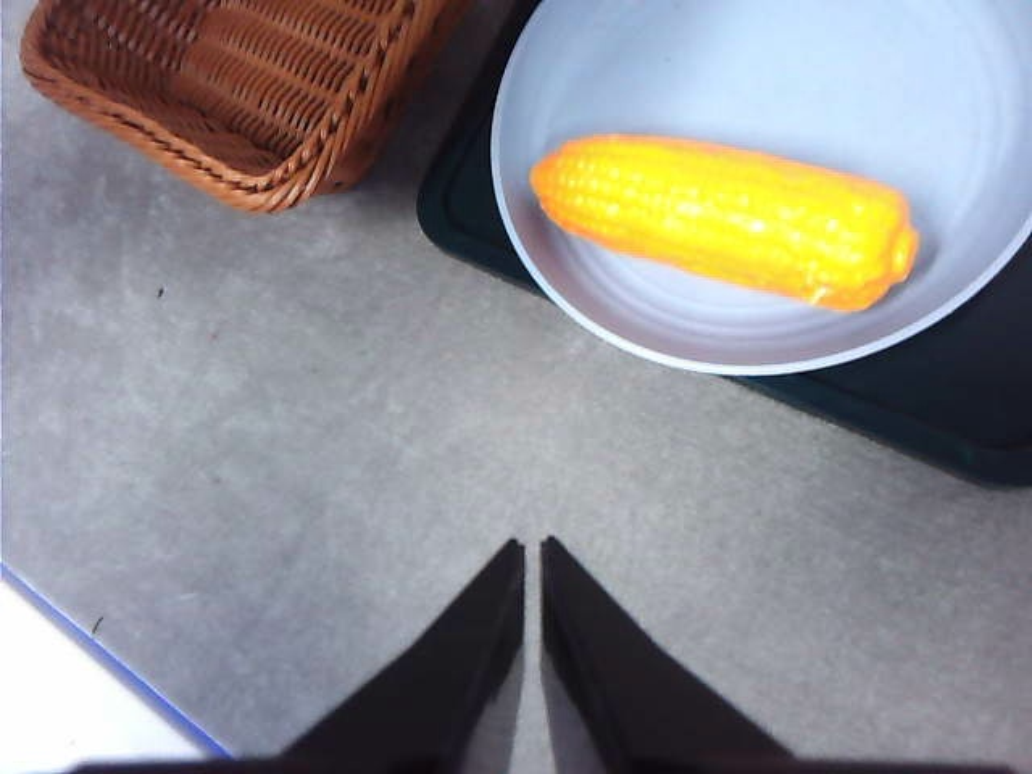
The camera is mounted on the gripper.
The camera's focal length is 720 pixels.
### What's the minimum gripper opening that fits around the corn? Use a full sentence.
The real width of the corn is roughly 4.4 centimetres.

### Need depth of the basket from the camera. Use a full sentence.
Along the camera's viewing axis, the basket is 35.7 centimetres out.

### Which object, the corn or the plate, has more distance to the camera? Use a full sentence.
Comparing how far the corn and the plate are from the camera, the farther is the plate.

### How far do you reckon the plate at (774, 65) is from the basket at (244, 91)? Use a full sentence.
The 3D distance between the plate and the basket comes to 24.7 centimetres.

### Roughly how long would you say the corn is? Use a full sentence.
In real life, the corn is about 13.6 centimetres long.

